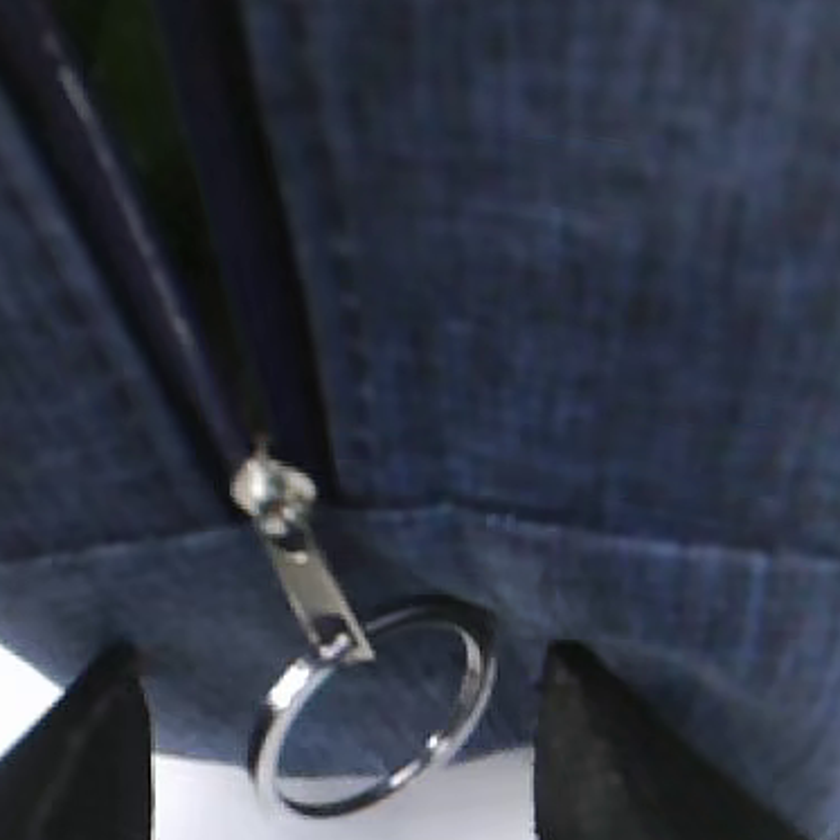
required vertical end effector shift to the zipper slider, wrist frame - 4 cm up
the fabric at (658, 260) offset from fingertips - 2 cm to the right, 6 cm up, 3 cm back
